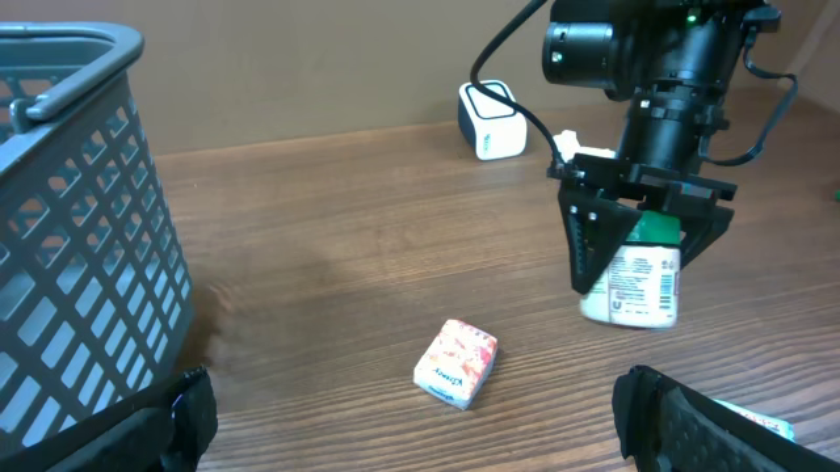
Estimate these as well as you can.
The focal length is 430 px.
- For the shortest reach from an image edge to the basket at pixel (95,275), should the arm enter from the left or right edge?
- left
- To centre the green-lidded jar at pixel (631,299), which direction would be counterproductive to pan, left or right?
- left
